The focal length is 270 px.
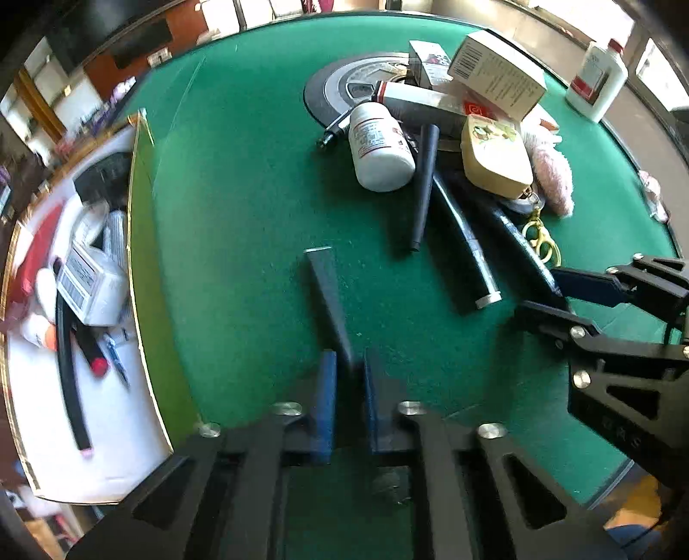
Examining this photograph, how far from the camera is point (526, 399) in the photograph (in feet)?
0.42

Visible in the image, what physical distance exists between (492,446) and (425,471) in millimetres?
23

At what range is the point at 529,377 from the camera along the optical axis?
13.0 cm

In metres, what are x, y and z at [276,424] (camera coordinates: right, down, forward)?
(-0.019, 0.037, 0.066)

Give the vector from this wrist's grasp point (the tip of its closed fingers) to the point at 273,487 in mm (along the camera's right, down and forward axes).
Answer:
(-16, 8, -86)

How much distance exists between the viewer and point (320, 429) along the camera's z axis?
0.226 feet

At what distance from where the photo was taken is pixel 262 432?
6.3 centimetres

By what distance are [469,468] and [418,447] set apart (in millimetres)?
20

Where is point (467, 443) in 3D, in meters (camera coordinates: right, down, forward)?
(0.035, 0.043, 0.060)

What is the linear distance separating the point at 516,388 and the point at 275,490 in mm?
149

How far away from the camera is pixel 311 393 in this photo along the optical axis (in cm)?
8.4

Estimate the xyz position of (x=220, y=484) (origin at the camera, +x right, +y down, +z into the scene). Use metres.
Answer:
(-0.033, 0.050, 0.050)

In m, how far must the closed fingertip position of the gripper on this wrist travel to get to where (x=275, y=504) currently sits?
0.09

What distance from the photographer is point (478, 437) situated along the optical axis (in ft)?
0.20

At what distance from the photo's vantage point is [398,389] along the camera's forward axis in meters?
0.09

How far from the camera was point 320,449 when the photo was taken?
63mm

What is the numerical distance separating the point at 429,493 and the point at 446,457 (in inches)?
0.48

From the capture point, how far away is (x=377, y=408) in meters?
0.08

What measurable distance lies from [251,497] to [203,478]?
1.6 centimetres

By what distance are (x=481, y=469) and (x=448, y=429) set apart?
1.7 centimetres
